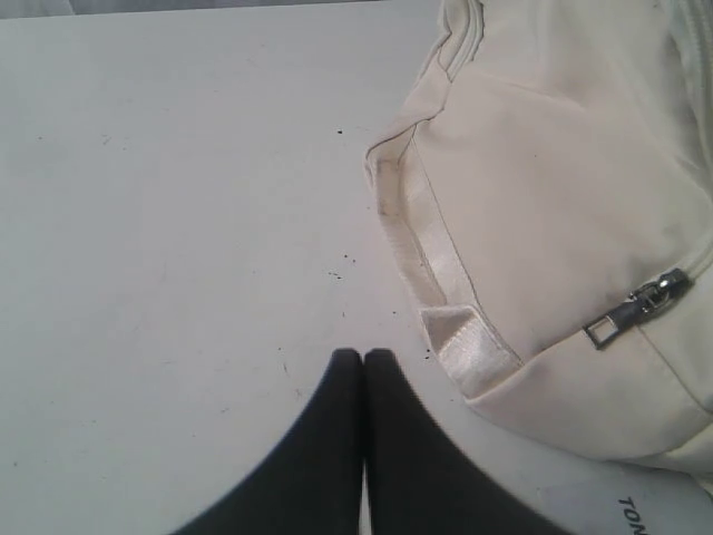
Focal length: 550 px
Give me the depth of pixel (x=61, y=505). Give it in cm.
23.1 centimeters.

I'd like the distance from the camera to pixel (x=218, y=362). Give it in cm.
28.3 centimeters.

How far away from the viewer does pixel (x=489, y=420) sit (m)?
0.254 meters.

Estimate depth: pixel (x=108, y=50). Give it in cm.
59.8 centimeters.

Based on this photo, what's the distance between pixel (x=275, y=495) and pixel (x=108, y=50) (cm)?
63.6 centimeters.

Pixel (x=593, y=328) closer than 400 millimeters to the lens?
Yes.

